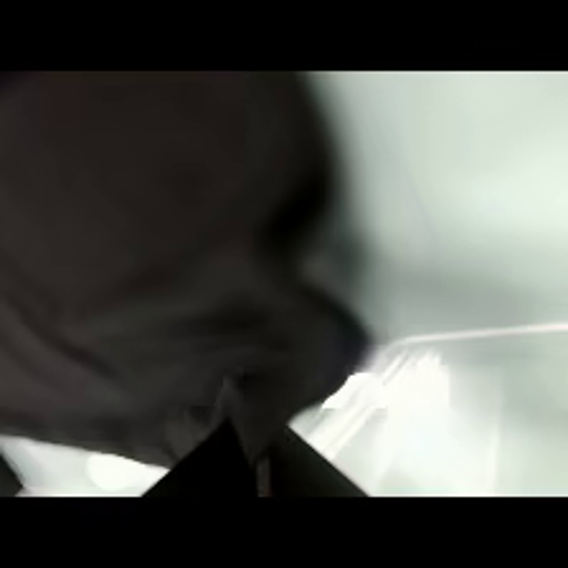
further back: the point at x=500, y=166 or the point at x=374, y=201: The point at x=374, y=201
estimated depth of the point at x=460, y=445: 172 mm
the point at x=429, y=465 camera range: 184 mm
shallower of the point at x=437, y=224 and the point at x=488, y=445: The point at x=437, y=224
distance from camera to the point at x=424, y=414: 175 mm
